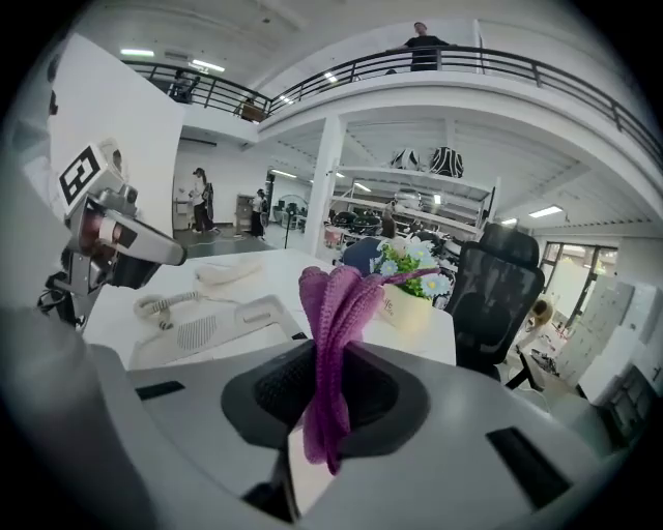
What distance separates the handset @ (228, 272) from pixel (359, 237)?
roughly 1.70 m
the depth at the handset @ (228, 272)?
roughly 0.34 m
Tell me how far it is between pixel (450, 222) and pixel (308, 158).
roughly 4.64 m
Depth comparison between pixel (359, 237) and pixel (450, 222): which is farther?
pixel (359, 237)
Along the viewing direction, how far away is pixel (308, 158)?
roughly 4.38 m
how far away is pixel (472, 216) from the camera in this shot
roughly 3.98 m
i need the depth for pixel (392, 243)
roughly 0.33 m
